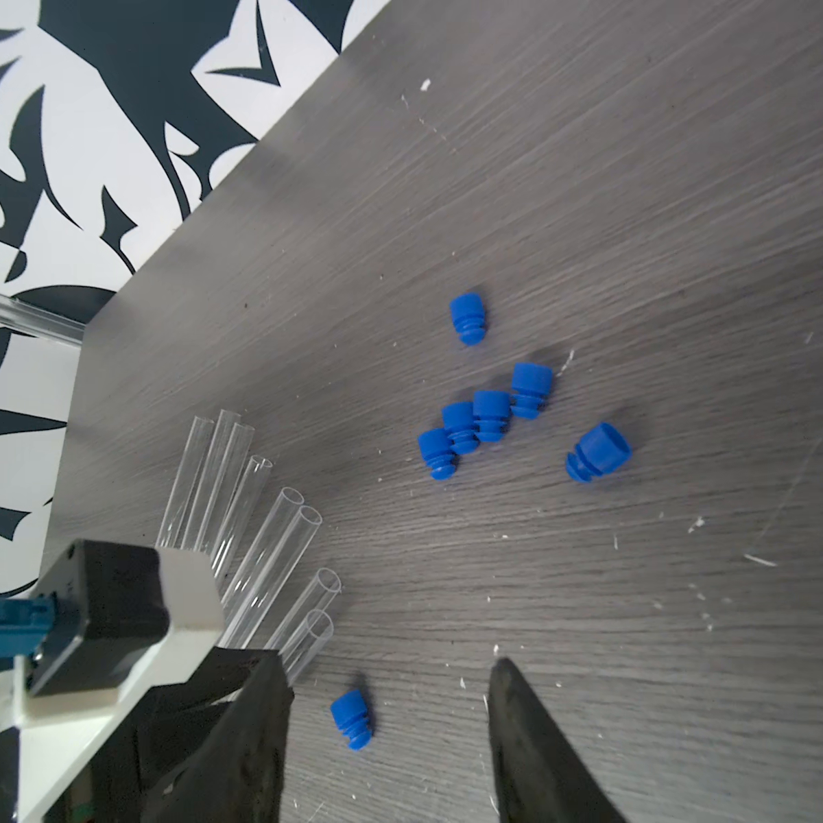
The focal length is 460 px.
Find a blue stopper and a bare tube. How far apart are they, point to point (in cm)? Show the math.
Blue stopper: pixel (600, 452), depth ≈ 16.1 cm
Bare tube: pixel (312, 636), depth ≈ 26.0 cm
Gap in the image plane ≈ 15.9 cm
Depth gap = 26.0 - 16.1 = 9.9 cm
Total distance = sqrt(gap in the image plane^2 + depth gap^2) = sqrt(15.9^2 + 9.9^2) = 18.7 cm
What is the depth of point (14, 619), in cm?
12.0
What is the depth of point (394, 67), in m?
0.34
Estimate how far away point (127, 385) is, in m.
0.57
